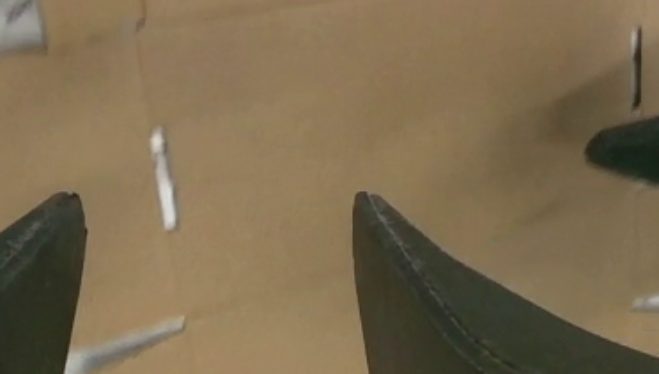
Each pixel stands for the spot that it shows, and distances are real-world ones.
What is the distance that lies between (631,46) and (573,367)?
0.238 meters

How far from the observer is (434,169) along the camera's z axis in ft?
0.855

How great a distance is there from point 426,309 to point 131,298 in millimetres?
153

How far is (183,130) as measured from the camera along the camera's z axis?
0.717ft

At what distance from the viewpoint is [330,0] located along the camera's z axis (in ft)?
0.744

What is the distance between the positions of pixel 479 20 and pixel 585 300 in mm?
121

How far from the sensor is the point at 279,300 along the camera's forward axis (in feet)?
0.818

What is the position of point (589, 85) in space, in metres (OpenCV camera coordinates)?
(0.091, -0.036, 0.279)

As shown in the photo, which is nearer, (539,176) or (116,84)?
(116,84)

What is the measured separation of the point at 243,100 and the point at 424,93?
0.202 feet

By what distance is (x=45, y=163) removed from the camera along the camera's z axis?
0.670 feet

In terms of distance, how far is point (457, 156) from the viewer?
26.3 centimetres

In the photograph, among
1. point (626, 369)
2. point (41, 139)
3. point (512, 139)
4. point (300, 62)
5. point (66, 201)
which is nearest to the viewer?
point (626, 369)

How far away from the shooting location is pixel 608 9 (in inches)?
10.75

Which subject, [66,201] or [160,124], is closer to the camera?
[66,201]

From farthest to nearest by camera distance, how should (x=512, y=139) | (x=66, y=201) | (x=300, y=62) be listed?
1. (x=512, y=139)
2. (x=300, y=62)
3. (x=66, y=201)

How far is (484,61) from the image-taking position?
257mm

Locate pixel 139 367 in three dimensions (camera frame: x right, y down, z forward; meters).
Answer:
(-0.058, 0.055, 0.235)

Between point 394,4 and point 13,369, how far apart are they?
0.169 m

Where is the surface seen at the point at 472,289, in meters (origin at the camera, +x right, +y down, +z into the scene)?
(0.017, 0.013, 0.100)

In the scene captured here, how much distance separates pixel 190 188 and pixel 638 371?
6.67 inches

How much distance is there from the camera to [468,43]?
0.252m

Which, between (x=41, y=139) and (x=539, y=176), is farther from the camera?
(x=539, y=176)
